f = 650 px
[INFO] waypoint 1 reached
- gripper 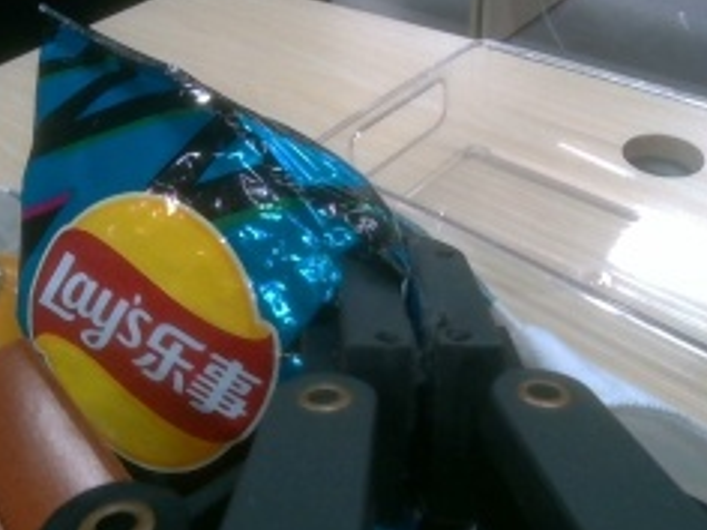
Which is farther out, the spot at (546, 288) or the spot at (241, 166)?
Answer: The spot at (546, 288).
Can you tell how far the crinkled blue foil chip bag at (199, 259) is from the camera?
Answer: 10.3 centimetres.
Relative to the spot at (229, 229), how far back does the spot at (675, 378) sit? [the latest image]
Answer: 20.2 centimetres.
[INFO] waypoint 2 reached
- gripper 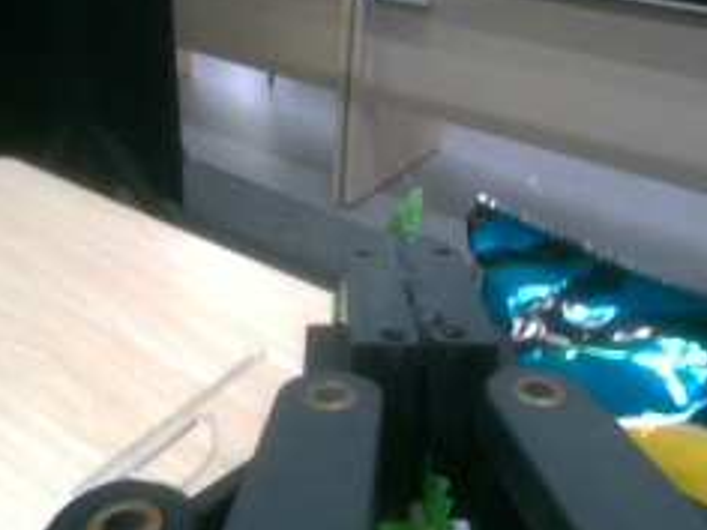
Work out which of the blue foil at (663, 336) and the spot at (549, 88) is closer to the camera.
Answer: The blue foil at (663, 336).
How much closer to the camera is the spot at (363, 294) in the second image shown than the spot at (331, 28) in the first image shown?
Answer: 51.2 centimetres.
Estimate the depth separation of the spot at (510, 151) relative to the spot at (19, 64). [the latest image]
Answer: 86.0 centimetres.
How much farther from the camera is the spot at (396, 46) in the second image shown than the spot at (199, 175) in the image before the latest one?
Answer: 142.7 centimetres.
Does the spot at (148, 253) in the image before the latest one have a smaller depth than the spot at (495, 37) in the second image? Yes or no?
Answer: Yes.
